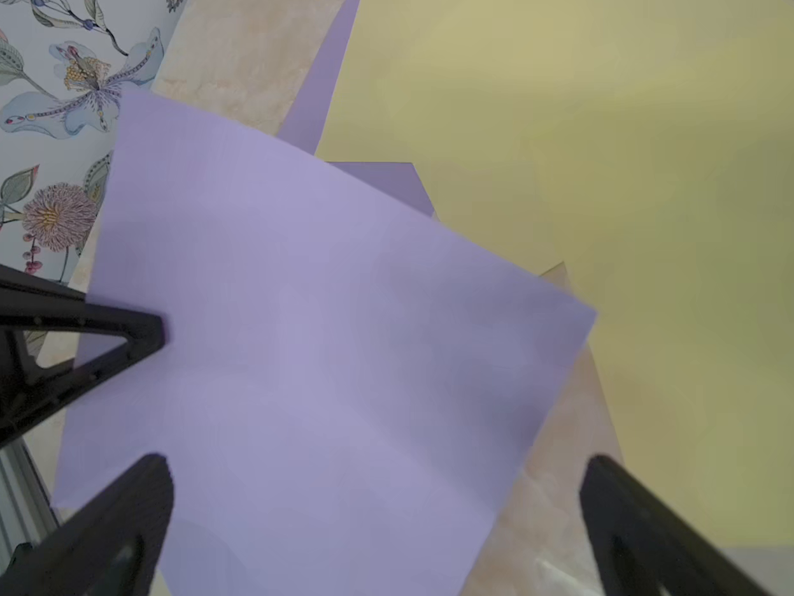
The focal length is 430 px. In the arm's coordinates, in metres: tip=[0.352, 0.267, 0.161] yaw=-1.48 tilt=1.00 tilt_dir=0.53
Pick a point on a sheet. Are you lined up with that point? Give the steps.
Sheet: pixel (774, 197)
Spot straight below the gripper: (546, 464)
Error right in the picture ~ 0.112 m
Error up in the picture ~ 0.102 m
Picture right, in the arm's axes = (cos(yaw), sin(yaw)) = (cos(-1.48), sin(-1.48)) = (0.091, -0.996)
Picture up, in the arm's axes = (-sin(yaw), cos(yaw)) = (0.996, 0.091)
Move = error right * picture right + error up * picture up = 0.112 * (0.091, -0.996) + 0.102 * (0.996, 0.091) = (0.112, -0.102) m
Goal = tip + move = (0.352, 0.267) + (0.112, -0.102) = (0.464, 0.165) m
Distance to move = sqrt(0.112**2 + (-0.102)**2) = 0.151 m
Lined up (within 0.02 m)? 0.151 >= 0.02, so no
